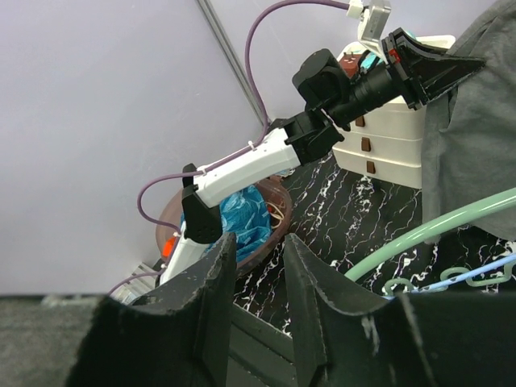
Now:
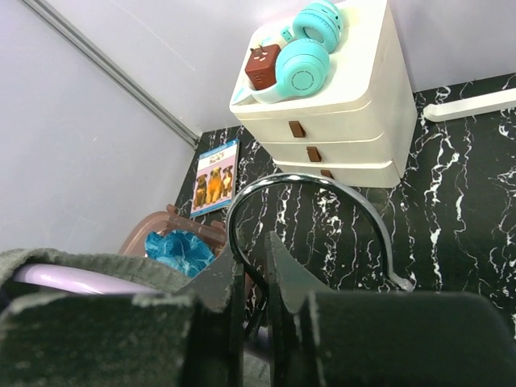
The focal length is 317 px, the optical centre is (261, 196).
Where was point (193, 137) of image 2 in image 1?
[267, 120]
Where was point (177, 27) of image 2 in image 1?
[290, 26]
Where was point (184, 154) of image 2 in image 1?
[255, 130]
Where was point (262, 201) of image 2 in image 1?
[311, 178]
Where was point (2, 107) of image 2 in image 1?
[149, 50]
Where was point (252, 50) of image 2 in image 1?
[345, 54]
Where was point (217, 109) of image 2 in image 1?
[295, 100]
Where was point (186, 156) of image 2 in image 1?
[256, 132]
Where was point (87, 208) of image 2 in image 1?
[175, 143]
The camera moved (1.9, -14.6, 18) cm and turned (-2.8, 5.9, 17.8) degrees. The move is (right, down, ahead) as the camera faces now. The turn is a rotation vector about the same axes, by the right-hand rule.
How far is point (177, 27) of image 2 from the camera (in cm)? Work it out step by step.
In image 1: (290, 26)
Lens distortion: small
Corrected for the turn = (290, 26) rotated by (2.8, -5.9, -17.8) degrees = (201, 9)
Shift in x = 201 − 177 = 24 px
Pixels from centre = 201 − 261 = -60 px
Depth = (focal length × move right − pixels from centre × move ahead) / shift = (317 × 1.9 − (-60) × 18) / 24 = (602.3 − (-1080)) / 24 = 1682.3 / 24 = 70.1 cm
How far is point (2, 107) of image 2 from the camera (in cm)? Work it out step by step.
In image 1: (149, 50)
Lens distortion: small
Corrected for the turn = (149, 50) rotated by (2.8, -5.9, -17.8) degrees = (63, 73)
Shift in x = 63 − 2 = 61 px
Pixels from centre = 63 − 261 = -198 px
Depth = (focal length × move right − pixels from centre × move ahead) / shift = (317 × 1.9 − (-198) × 18) / 61 = (602.3 − (-3564)) / 61 = 4166.3 / 61 = 68.3 cm
